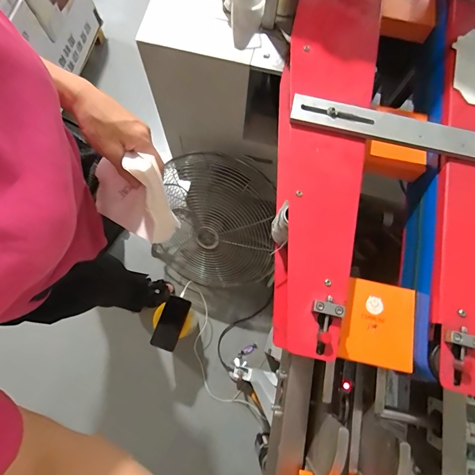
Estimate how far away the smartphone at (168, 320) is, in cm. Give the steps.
Edges: (181, 297), (160, 349)
Actual size parallel to the image plane ~ 17.5 cm
Apparent size = sqrt((181 - 160)**2 + (349 - 297)**2) = 56 px
Focal length ~ 320 px
Depth = focal length * actual size / apparent size = 320 * 17.5 / 56 = 100.0 cm
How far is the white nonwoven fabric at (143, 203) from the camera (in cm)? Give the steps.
Edges: (150, 155), (151, 243)
Actual size parallel to the image plane ~ 11.4 cm
Apparent size = sqrt((151 - 150)**2 + (243 - 155)**2) = 88 px
Depth = focal length * actual size / apparent size = 320 * 11.4 / 88 = 41.5 cm
